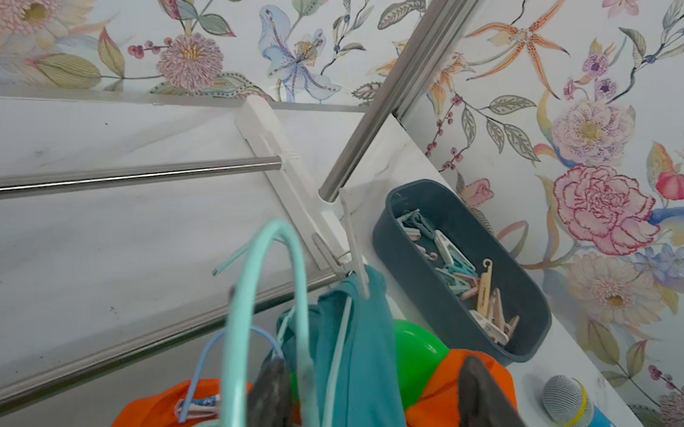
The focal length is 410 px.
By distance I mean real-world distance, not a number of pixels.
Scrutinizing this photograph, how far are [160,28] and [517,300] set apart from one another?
1.907 ft

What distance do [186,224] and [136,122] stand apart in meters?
0.149

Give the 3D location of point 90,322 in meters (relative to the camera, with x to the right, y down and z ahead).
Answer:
(-0.192, 0.075, 0.349)

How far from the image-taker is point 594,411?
49.2 centimetres

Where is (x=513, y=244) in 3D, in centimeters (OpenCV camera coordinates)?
(32.9, 5.2, 76.5)

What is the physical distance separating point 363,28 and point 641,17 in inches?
17.52

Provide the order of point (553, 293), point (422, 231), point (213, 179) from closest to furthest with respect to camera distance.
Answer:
point (213, 179)
point (422, 231)
point (553, 293)

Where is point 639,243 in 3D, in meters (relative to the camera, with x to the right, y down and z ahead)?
(0.466, 0.044, 0.609)

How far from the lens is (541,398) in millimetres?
512

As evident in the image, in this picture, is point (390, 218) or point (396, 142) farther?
point (396, 142)

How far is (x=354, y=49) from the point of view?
0.720m

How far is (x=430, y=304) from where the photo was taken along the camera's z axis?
49.5 centimetres

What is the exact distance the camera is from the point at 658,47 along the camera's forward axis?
1.782 ft

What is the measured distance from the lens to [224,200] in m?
0.482

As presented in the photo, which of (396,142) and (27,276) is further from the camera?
(396,142)

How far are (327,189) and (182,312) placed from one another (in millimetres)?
180

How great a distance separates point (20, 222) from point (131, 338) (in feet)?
0.439

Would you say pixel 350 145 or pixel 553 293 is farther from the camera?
pixel 553 293

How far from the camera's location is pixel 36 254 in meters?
0.359

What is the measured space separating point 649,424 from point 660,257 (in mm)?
248

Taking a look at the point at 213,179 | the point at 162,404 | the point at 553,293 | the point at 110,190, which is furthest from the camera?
the point at 553,293

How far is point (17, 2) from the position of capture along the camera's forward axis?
420mm

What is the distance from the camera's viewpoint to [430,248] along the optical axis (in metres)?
0.603
